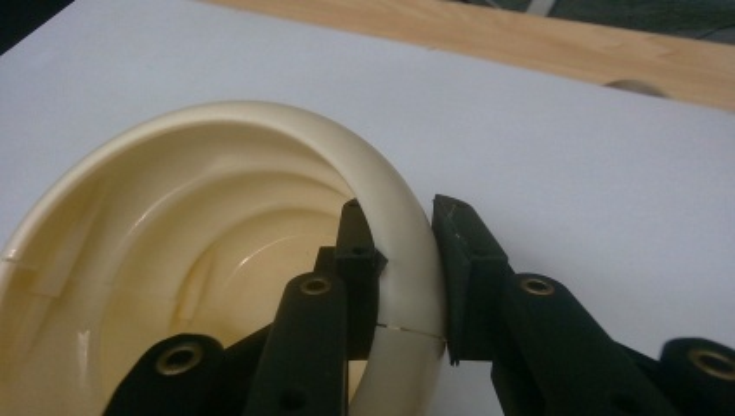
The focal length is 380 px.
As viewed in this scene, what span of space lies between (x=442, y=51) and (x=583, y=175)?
5.69 inches

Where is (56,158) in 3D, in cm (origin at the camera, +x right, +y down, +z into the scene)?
(-23.9, -3.8, 28.8)

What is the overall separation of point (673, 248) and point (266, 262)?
0.684 ft

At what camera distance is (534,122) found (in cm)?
24.9

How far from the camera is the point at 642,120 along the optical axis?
0.787 ft

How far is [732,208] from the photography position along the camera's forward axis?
0.20m

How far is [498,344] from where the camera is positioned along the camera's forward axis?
0.07m

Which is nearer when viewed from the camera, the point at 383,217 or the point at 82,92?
the point at 383,217

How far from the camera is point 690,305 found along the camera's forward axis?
181 millimetres

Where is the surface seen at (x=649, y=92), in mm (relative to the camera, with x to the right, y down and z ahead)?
(209, -85, 276)

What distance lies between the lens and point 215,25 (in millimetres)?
356

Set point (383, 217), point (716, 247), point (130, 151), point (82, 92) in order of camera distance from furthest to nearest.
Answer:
1. point (82, 92)
2. point (716, 247)
3. point (130, 151)
4. point (383, 217)

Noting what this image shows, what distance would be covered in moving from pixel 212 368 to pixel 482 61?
289mm

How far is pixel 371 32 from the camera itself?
353 millimetres

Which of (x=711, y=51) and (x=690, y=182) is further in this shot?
(x=711, y=51)

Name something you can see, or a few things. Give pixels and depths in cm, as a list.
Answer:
- pot (175, 286): 16.7 cm

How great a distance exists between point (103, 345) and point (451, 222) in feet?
0.47

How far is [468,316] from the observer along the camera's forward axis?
0.245 ft
